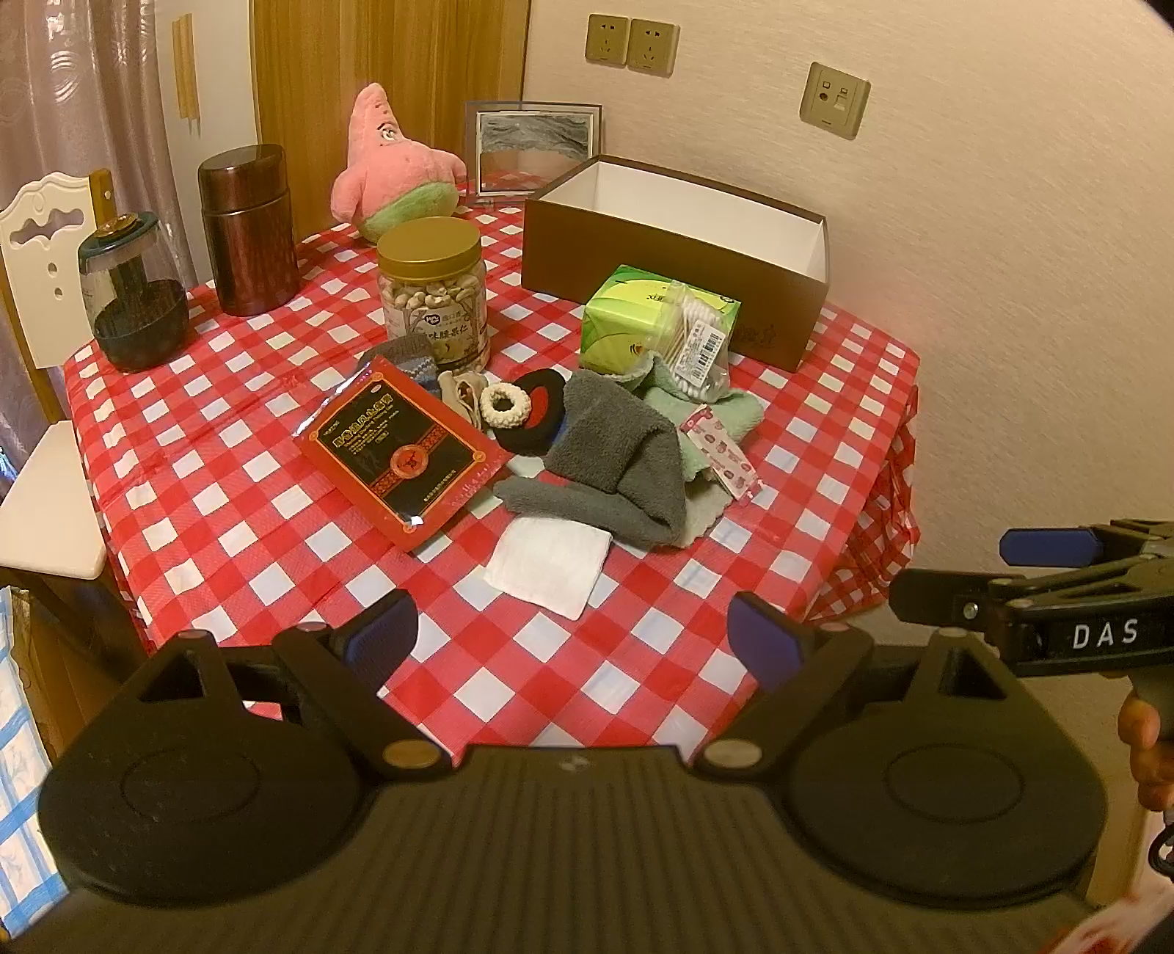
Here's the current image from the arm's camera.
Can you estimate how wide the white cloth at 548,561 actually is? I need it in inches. About 3 in
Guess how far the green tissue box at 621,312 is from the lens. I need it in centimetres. About 47 cm
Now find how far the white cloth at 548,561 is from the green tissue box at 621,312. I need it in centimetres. About 23 cm
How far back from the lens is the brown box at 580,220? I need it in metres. About 0.54 m
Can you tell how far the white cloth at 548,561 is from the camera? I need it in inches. About 15 in
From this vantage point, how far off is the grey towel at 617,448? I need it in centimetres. About 39 cm
